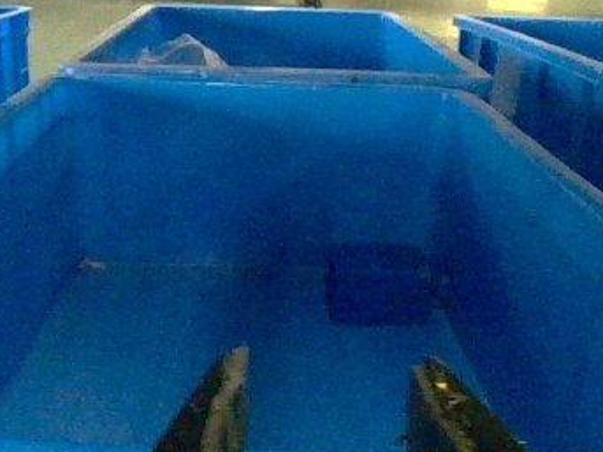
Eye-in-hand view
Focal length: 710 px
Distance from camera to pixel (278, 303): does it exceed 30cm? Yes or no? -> yes
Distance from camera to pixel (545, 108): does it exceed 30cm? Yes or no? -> yes
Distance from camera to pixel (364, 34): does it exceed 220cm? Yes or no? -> no
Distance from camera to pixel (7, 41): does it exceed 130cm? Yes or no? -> no
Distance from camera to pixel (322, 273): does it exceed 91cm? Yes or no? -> no
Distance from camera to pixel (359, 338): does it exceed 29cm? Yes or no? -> yes
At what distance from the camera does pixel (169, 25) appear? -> around 97.4cm
